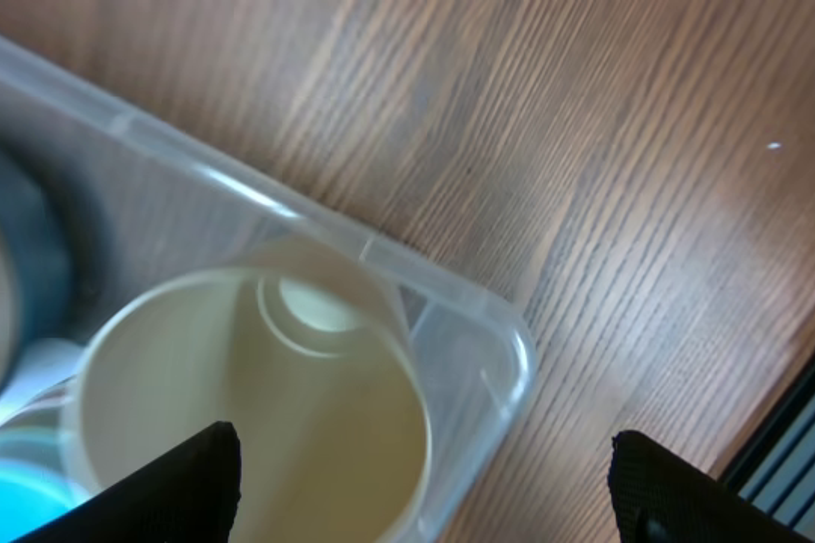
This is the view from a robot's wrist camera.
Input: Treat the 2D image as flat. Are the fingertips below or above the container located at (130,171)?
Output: below
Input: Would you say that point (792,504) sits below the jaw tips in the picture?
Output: yes
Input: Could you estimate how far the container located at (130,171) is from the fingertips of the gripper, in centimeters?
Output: 25.6
